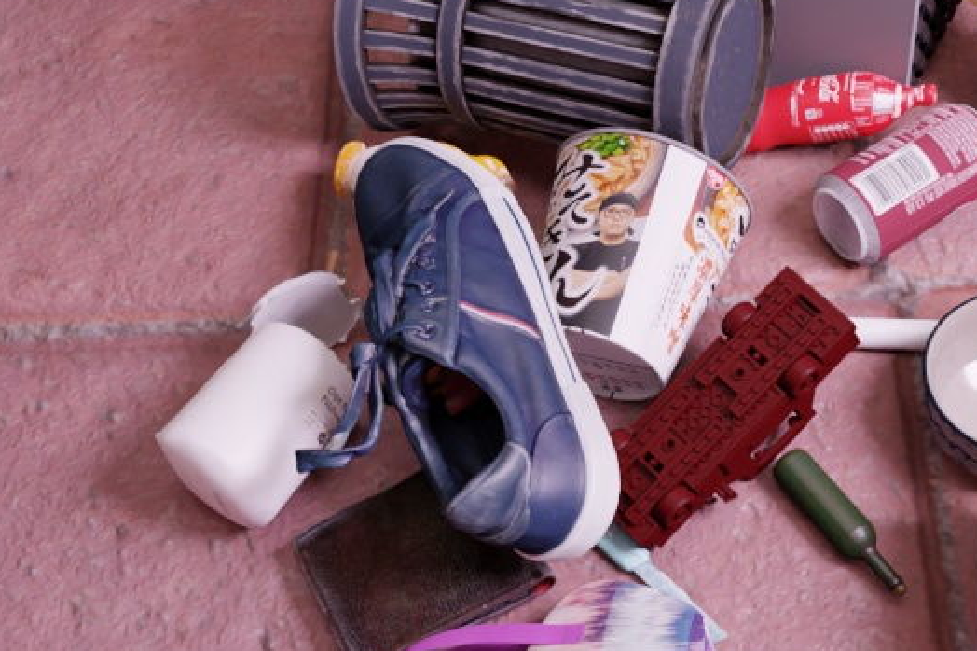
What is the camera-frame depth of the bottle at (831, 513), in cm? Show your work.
Edges: (781, 455), (904, 592)
Physical size across the line of sight ~ 10.3 cm
Size in the image = sqrt((904 - 781)**2 + (592 - 455)**2) = 184 px
Focal length ~ 1710 px
Distance from the camera = focal length * physical size / size in the image = 1710 * 10.3 / 184 = 95.7 cm
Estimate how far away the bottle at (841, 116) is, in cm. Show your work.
Edges: (757, 118), (936, 92)
Physical size across the line of sight ~ 11.6 cm
Size in the image = sqrt((936 - 757)**2 + (118 - 92)**2) = 181 px
Distance from the camera = focal length * physical size / size in the image = 1710 * 11.6 / 181 = 109.6 cm
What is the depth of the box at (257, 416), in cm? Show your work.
Edges: (344, 279), (186, 488)
Physical size across the line of sight ~ 14.9 cm
Size in the image = sqrt((344 - 186)**2 + (488 - 279)**2) = 262 px
Distance from the camera = focal length * physical size / size in the image = 1710 * 14.9 / 262 = 97.2 cm
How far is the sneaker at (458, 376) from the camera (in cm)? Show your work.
Edges: (458, 148), (458, 529)
Physical size across the line of sight ~ 20.6 cm
Size in the image = 529 - 148 = 381 px
Distance from the camera = focal length * physical size / size in the image = 1710 * 20.6 / 381 = 92.5 cm
